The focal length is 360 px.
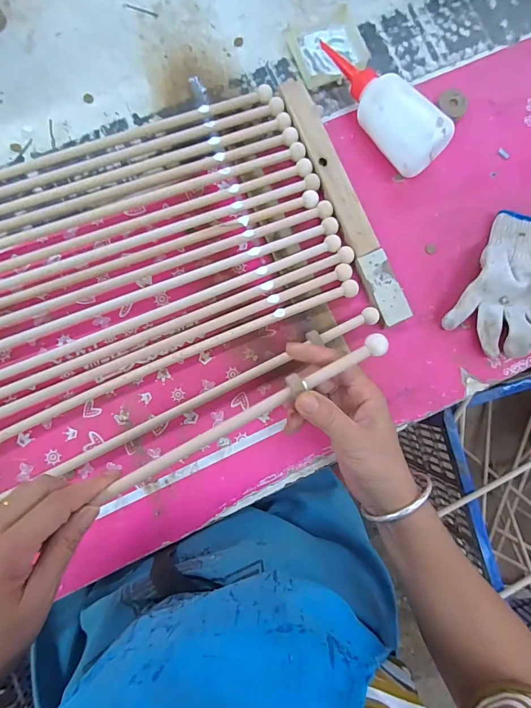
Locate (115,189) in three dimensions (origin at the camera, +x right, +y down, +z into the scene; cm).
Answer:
(-16.4, -18.1, 39.7)

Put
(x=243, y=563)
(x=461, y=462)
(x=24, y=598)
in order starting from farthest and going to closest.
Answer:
(x=461, y=462)
(x=243, y=563)
(x=24, y=598)

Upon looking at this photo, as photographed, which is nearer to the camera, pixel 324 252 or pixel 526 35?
pixel 324 252

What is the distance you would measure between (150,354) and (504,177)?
0.454 meters

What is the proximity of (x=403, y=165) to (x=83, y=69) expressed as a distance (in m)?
0.370

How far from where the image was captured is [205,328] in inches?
15.36

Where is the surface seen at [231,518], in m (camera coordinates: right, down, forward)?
(-0.036, 0.171, 0.376)

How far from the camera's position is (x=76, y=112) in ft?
1.319

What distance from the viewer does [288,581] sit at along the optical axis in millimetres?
283

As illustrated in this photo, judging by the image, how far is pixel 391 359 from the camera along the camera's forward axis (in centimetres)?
39.4

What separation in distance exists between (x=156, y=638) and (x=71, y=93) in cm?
51.8

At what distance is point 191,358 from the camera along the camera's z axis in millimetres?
387

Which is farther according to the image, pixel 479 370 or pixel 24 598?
pixel 479 370

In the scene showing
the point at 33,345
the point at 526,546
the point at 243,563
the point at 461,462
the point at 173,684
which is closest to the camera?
the point at 173,684

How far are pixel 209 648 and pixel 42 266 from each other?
0.378m

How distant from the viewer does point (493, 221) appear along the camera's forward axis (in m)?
0.416

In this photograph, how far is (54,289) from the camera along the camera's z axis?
0.384m

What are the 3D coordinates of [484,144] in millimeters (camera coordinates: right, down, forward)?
(257, -246, 424)

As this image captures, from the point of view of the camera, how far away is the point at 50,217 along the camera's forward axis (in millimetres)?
390

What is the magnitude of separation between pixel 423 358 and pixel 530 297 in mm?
135

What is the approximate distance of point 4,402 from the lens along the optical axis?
36.6 cm

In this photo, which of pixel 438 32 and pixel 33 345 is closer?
pixel 33 345

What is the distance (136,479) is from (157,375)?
0.122 meters
